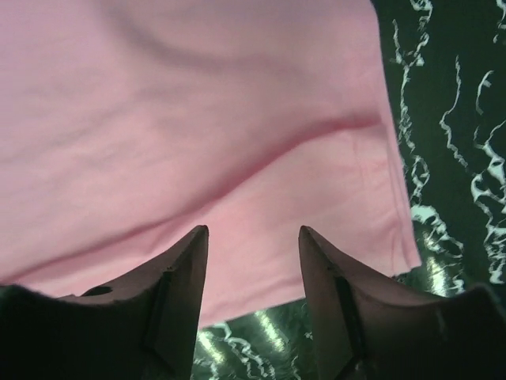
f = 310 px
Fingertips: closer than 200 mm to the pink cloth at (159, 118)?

Yes

